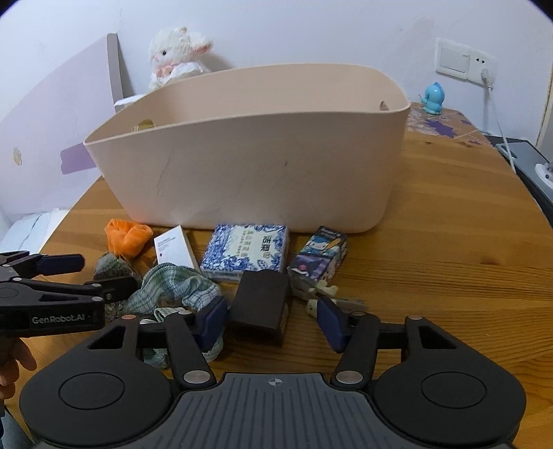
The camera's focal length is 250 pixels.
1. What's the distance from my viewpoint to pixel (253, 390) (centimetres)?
5.3 cm
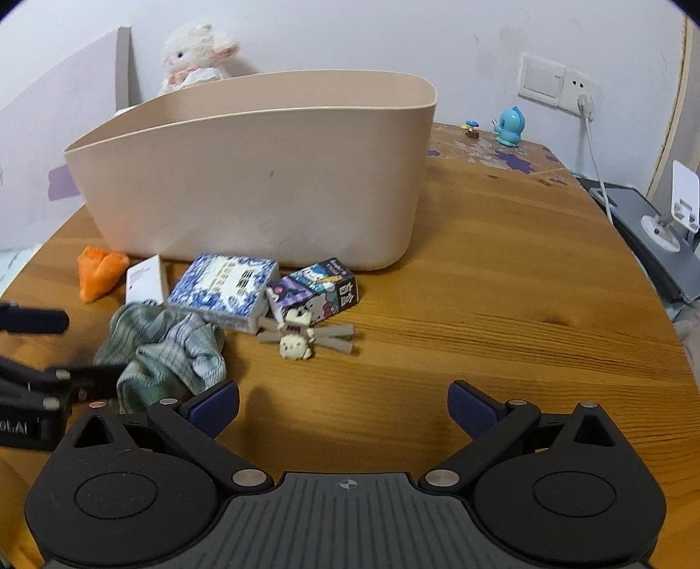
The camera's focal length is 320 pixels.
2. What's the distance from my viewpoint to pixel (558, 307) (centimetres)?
21.1 cm
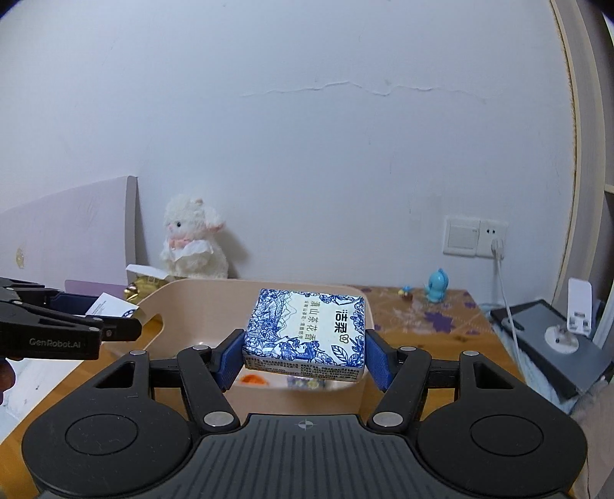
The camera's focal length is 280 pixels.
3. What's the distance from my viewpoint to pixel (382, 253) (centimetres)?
64.4 cm
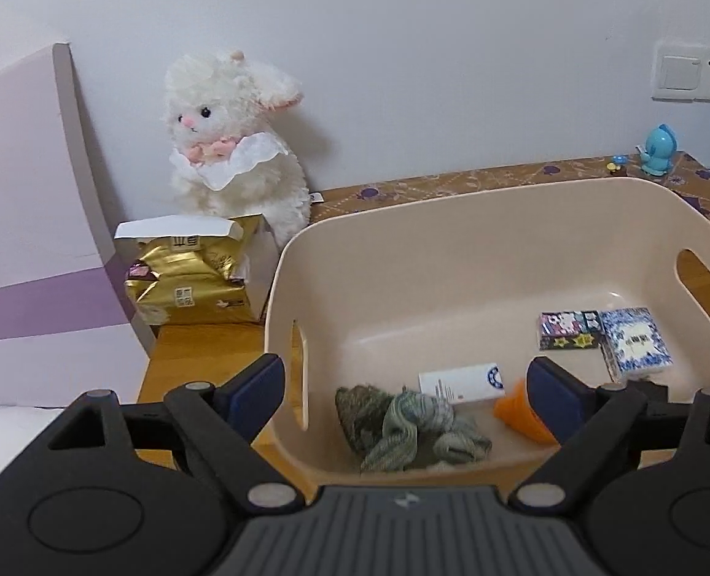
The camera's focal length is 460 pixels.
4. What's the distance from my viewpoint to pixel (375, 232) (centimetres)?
33.3 cm
